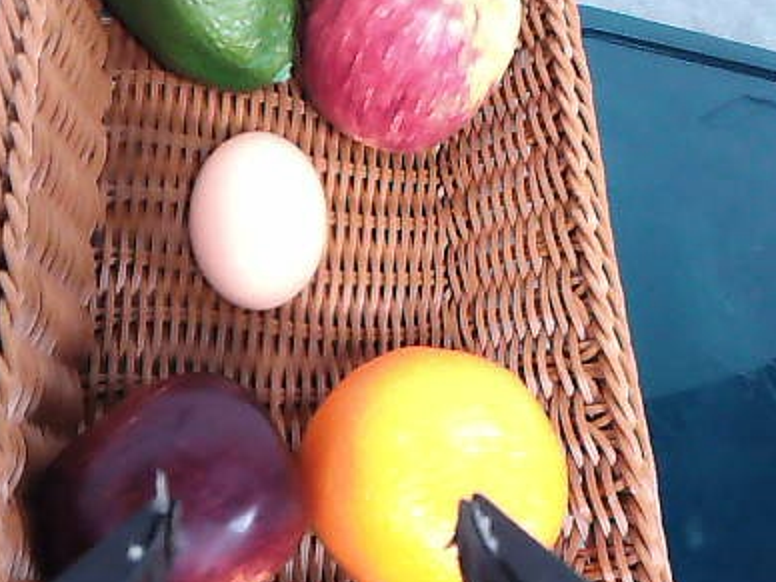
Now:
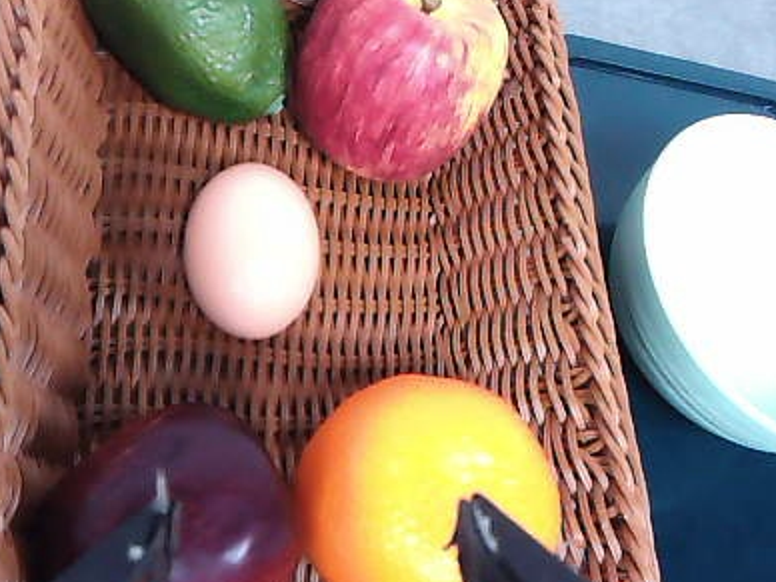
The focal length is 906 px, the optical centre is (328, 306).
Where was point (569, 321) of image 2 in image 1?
[578, 294]
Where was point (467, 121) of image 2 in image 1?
[477, 90]
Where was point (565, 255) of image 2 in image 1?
[574, 227]
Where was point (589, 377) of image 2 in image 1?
[597, 350]
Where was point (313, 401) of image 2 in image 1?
[318, 372]
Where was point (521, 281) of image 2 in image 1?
[529, 253]
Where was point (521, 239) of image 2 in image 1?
[530, 211]
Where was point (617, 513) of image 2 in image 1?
[624, 487]
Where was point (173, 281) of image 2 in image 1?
[178, 251]
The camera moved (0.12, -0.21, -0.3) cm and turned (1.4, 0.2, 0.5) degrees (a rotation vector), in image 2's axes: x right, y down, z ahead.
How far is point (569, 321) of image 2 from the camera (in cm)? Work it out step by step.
Match in image 1: (578, 294)
Lens distortion: small
Without the rotation = (578, 294) rotated by (-1.4, -0.2, -0.5) degrees = (575, 314)
Shift in y = 314 - 321 = -7 px, too small to triangulate
Estimated depth ≈ 30.3 cm
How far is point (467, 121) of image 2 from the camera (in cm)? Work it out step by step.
Match in image 1: (477, 90)
Lens distortion: small
Without the rotation = (477, 90) rotated by (-1.4, -0.2, -0.5) degrees = (471, 112)
Shift in y = 112 - 121 = -9 px, too small to triangulate
Estimated depth ≈ 31.0 cm
